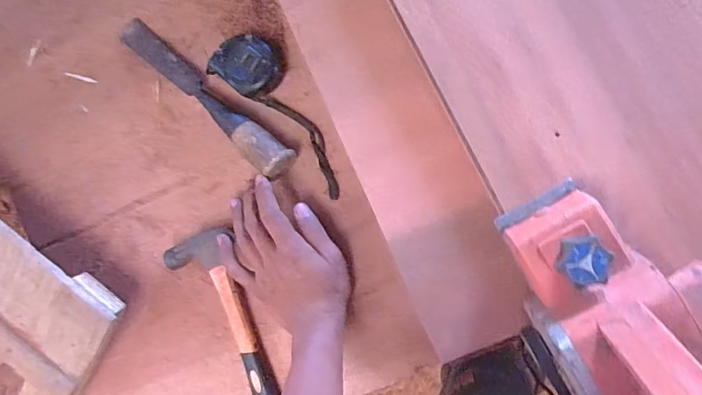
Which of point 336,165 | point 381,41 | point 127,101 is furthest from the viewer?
point 127,101

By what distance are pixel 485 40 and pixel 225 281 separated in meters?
0.35

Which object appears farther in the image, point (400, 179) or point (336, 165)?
point (336, 165)

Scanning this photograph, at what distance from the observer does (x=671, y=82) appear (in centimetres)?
38.1

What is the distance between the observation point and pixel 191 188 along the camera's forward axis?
1.817 feet

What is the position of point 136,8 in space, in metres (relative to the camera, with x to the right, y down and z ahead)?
(-0.246, -0.218, 0.558)

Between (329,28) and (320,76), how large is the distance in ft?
0.15

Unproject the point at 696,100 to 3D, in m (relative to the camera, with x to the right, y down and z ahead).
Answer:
(0.285, -0.080, 0.378)

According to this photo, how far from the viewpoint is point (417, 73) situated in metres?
0.44

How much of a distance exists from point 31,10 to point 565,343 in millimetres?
662

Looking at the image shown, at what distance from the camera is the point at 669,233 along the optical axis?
1.274 feet

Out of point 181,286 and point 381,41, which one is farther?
point 181,286

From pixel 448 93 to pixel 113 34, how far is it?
40.2cm

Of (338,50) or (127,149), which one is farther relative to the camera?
(127,149)

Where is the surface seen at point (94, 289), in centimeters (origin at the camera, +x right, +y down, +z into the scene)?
(-27.1, 9.7, 52.4)

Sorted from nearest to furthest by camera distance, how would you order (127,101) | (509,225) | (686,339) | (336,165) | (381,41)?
(686,339) → (509,225) → (381,41) → (336,165) → (127,101)

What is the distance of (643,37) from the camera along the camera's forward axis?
38.4cm

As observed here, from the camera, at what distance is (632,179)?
1.291ft

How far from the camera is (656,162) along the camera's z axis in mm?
388

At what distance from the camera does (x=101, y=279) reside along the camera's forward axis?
53.9 centimetres

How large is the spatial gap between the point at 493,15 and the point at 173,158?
1.241ft

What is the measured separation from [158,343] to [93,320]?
0.08m

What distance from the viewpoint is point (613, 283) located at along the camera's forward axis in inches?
13.47
